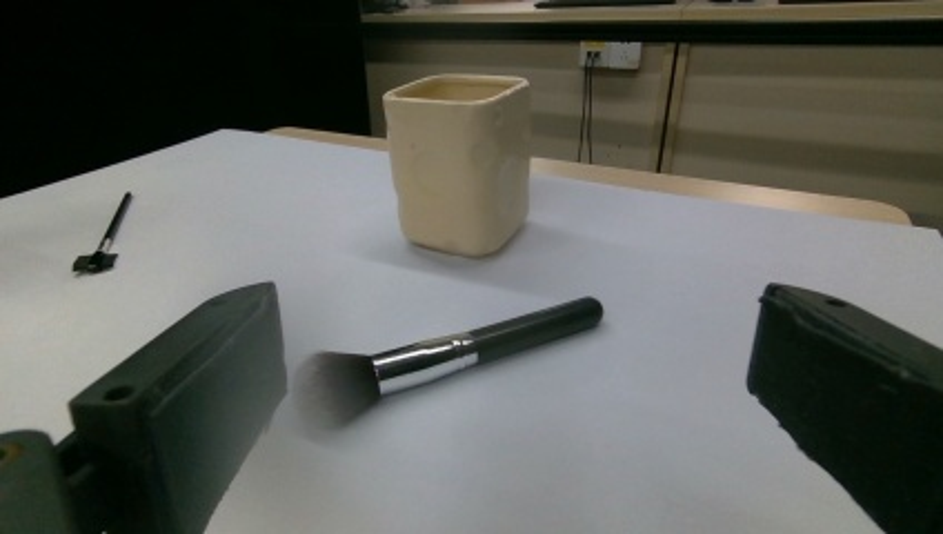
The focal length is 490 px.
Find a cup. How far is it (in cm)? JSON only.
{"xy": [457, 114], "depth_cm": 28.5}
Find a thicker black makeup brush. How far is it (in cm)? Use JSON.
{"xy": [341, 381], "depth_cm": 21.7}
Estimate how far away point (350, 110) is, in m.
1.468
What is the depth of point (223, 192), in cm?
48.0
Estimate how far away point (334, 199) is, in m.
0.451
